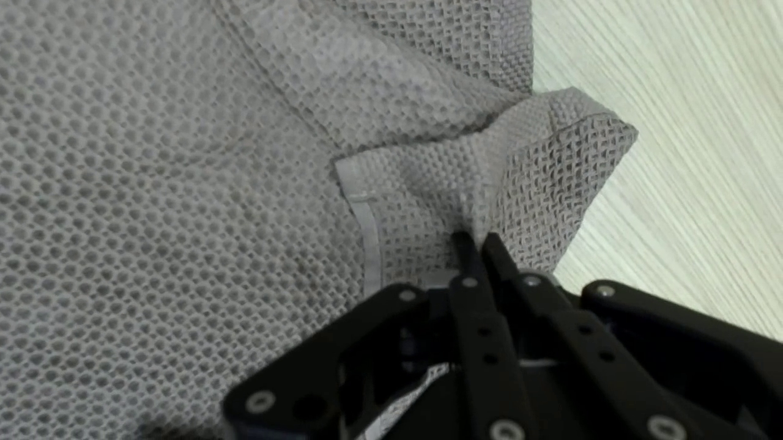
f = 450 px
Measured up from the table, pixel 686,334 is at 122 mm.
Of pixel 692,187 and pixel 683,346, pixel 683,346 is higher.
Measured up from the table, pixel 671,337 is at 119 mm.
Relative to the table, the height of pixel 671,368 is 118 mm.
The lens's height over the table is 206 mm.
